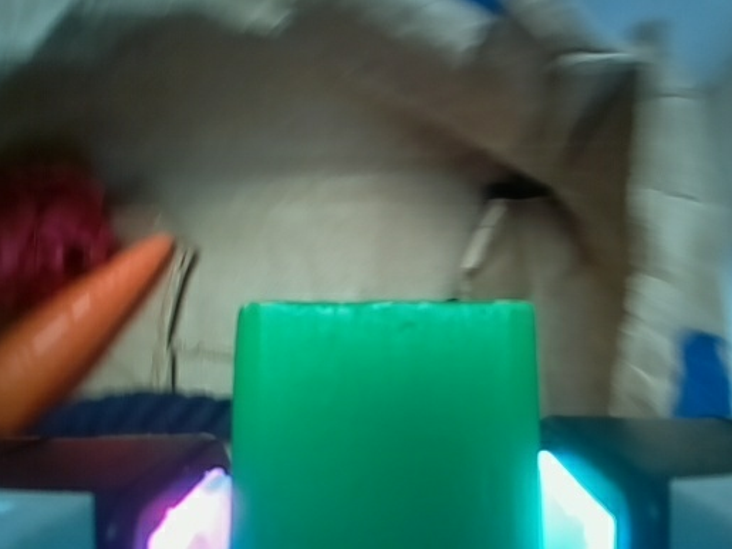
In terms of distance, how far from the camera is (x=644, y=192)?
4.20 inches

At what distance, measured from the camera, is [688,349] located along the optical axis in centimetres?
10.2

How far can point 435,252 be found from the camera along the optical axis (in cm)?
20.8

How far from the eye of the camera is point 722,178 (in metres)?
0.20

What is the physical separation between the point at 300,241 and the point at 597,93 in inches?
4.92

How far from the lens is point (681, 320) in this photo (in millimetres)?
103

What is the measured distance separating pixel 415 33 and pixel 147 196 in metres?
0.13

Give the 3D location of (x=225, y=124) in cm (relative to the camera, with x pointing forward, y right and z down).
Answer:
(18.9, -5.7, -6.1)

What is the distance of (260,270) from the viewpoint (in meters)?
0.20

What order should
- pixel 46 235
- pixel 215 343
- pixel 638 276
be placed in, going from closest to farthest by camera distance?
1. pixel 638 276
2. pixel 46 235
3. pixel 215 343

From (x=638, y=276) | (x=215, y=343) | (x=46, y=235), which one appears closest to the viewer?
(x=638, y=276)

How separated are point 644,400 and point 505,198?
123 millimetres

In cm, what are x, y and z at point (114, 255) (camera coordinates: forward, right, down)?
(18.1, -9.9, -0.8)

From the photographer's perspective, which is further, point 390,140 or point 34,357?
point 390,140

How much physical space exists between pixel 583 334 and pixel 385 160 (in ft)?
0.38

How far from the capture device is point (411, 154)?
8.32 inches

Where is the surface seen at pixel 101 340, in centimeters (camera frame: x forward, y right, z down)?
(18.1, -10.6, 2.6)

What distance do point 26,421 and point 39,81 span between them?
120 mm

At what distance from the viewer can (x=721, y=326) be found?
0.10 m

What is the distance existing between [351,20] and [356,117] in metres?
0.06

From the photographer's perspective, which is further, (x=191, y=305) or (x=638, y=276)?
(x=191, y=305)

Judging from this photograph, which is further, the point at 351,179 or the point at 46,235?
the point at 351,179

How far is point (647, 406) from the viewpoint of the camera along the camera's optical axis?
105 mm
